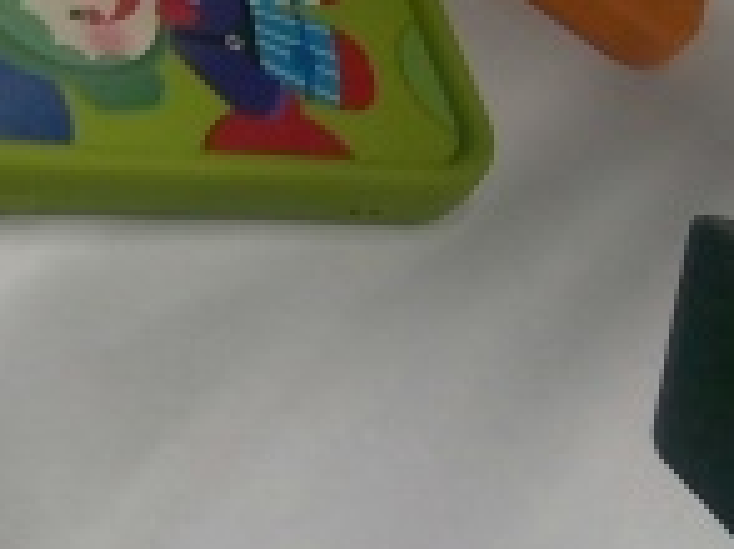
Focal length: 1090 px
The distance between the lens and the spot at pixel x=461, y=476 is 17.9 centimeters.
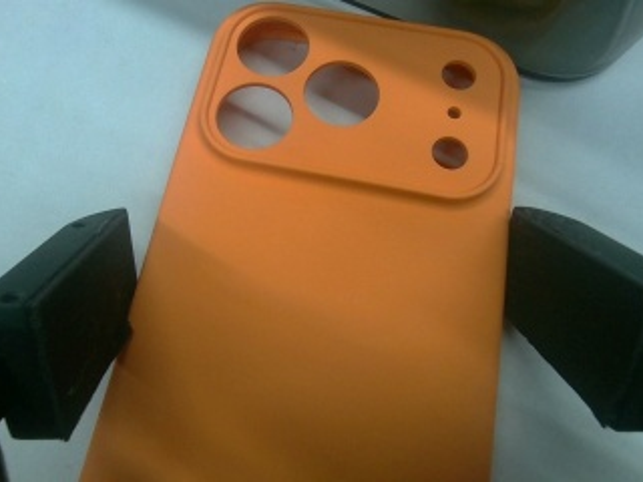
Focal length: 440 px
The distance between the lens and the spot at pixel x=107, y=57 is 11.4 centimeters.
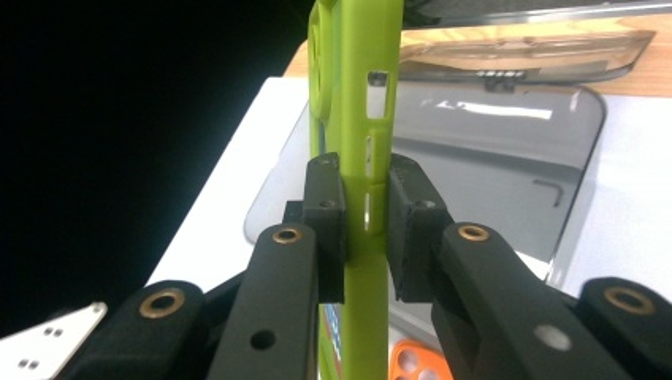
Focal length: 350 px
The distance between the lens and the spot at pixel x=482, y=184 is 30.4 centimeters.
